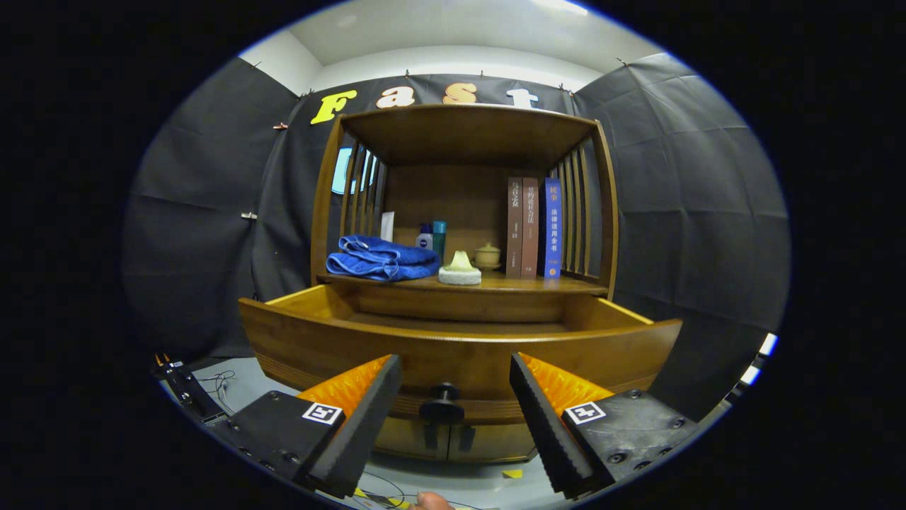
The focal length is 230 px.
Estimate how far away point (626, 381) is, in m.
0.170
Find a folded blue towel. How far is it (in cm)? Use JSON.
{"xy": [382, 258], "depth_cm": 40.2}
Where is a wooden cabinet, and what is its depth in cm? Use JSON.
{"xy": [463, 134], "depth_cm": 46.9}
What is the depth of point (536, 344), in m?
0.171
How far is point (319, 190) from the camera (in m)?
0.354
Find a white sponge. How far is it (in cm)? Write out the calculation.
Pixel: (459, 276)
Edges: (439, 267), (477, 267)
Size in pixels = 477 − 439 = 38 px
Actual size ≈ 6.4 cm
Depth = focal length × actual size ÷ size in pixels = 230 × 6.4 ÷ 38 = 38.7 cm
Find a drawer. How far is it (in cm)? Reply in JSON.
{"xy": [460, 347], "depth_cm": 17.3}
